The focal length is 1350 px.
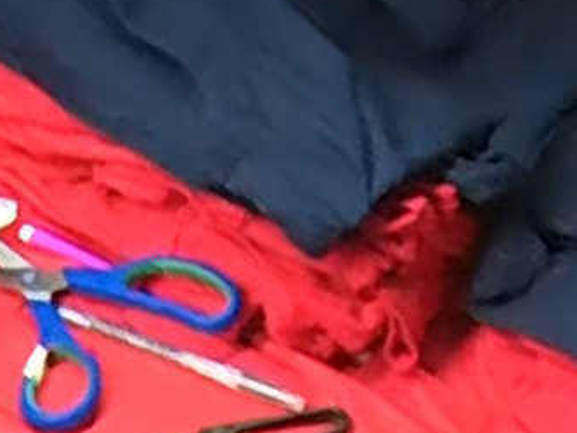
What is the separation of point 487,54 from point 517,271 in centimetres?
23.4

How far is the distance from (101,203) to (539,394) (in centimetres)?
24.3

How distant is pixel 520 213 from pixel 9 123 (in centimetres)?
29.2

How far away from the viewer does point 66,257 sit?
69.8 centimetres

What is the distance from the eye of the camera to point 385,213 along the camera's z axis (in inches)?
24.08

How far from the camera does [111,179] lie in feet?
2.285

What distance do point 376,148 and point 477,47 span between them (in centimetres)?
26.2

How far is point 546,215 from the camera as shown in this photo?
669 millimetres

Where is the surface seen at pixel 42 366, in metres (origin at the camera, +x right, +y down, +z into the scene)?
(-0.114, 0.070, 0.626)

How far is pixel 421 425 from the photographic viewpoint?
615 millimetres

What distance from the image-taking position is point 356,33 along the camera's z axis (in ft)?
2.324

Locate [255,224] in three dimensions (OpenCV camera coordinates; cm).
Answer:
(-1.5, 0.4, 63.3)

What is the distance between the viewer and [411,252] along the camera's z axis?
0.634m

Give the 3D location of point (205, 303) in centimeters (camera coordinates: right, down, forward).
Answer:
(-4.0, 4.2, 64.3)

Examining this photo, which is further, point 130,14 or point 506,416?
point 130,14

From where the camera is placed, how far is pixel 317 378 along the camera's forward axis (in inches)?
24.77

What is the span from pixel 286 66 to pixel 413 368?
0.159 meters

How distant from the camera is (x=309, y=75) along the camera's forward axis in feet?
2.147

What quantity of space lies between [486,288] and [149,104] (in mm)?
189
